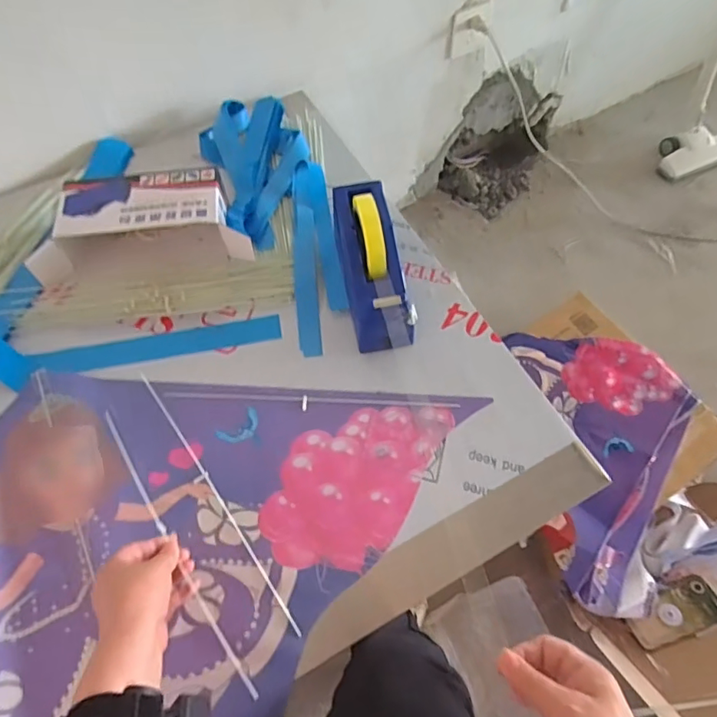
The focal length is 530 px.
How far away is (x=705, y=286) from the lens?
1237 millimetres

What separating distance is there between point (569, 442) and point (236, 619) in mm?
412

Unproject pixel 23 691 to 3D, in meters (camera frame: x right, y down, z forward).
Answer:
(-0.317, 0.315, 0.504)

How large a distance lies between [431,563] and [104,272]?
22.59 inches

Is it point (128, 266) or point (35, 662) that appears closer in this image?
point (35, 662)

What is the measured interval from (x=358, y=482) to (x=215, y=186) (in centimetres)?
43.0

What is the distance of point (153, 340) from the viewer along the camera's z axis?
2.271 feet

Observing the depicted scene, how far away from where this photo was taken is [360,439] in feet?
2.034

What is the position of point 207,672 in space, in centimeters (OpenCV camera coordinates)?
(-14.4, 29.9, 50.8)

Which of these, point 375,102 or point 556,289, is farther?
point 556,289

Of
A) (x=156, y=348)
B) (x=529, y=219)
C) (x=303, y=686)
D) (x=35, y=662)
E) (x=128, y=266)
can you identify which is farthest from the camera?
(x=529, y=219)

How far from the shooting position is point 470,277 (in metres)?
1.218

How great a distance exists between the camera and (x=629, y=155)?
4.492 ft

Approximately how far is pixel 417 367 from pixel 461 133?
854 mm

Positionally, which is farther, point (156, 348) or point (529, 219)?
point (529, 219)

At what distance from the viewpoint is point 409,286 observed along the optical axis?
0.720 metres

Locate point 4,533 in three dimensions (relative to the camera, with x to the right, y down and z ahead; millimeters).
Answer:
(-377, 187, 568)

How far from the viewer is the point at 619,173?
1.351m

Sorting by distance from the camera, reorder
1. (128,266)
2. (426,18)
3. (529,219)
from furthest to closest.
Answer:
(529,219)
(426,18)
(128,266)

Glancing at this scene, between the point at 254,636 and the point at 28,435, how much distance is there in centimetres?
35.4

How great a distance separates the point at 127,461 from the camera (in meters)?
0.595

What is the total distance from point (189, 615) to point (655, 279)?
124.5cm

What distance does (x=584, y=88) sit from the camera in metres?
1.364
